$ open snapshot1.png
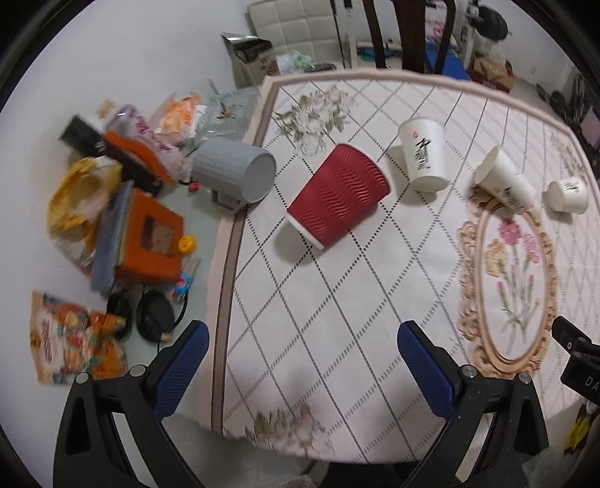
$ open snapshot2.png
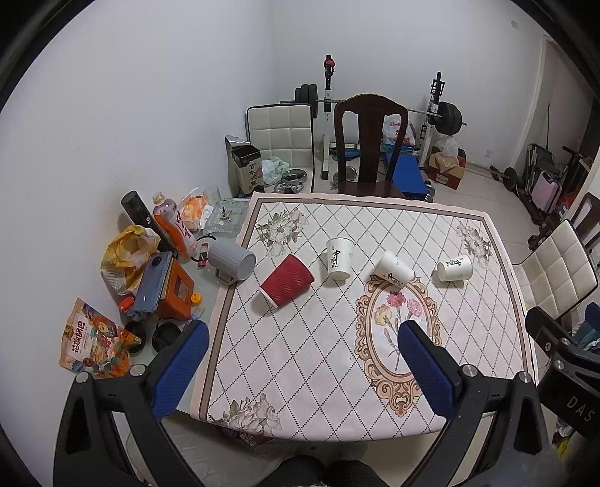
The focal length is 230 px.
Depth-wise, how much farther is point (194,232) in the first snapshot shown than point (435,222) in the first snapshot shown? Roughly 8.6 cm.
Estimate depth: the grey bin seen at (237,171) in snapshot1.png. Roughly 26.2 cm.
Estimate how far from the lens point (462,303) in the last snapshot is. Roughly 48.5 cm.
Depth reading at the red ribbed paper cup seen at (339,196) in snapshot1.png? Roughly 23.1 cm.
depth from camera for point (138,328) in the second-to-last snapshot Roughly 30.4 cm.
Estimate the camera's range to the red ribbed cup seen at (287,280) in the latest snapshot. Roughly 49.0 cm.
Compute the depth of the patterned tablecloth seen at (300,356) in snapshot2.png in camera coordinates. Roughly 45.2 cm.
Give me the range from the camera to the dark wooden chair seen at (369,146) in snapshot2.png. Roughly 114.2 cm.
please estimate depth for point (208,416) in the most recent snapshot Roughly 36.8 cm.
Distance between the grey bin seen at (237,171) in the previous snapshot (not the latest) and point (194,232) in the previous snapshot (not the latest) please Roughly 14.7 cm.
